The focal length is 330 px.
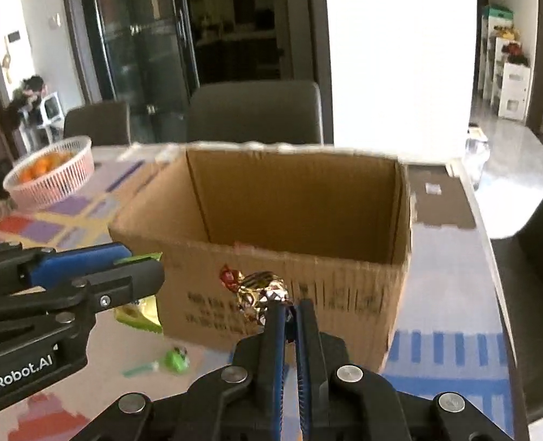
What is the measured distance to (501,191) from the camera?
1.716 m

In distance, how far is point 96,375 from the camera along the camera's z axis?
30.0 centimetres

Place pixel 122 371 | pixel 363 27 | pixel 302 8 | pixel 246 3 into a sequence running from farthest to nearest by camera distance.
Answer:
pixel 246 3 > pixel 302 8 > pixel 363 27 > pixel 122 371

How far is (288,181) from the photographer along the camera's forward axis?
33.9cm

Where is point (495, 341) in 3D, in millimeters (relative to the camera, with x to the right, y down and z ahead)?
(230, 127, 272)

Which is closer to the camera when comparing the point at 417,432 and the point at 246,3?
the point at 417,432

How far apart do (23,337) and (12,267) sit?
8.4cm

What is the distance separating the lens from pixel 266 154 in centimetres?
32.9

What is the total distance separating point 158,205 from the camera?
32.0cm

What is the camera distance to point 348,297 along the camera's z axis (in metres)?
0.206

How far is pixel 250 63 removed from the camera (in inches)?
129.96

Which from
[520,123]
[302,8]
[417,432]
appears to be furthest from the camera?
[520,123]

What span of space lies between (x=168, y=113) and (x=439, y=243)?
1.799 m

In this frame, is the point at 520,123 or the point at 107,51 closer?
the point at 107,51

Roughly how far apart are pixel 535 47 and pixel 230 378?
144.43 inches

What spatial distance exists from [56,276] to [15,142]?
8.146ft

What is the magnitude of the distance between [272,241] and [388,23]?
113.8 centimetres

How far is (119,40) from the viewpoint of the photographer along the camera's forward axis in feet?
5.372

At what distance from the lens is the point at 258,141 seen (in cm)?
82.9

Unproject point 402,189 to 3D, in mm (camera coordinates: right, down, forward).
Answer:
(109, -26, 262)

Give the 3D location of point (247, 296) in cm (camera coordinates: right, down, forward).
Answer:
(-1.0, 3.1, 13.6)

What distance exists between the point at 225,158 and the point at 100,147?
73.2 cm

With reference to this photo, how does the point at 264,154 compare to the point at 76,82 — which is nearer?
the point at 264,154
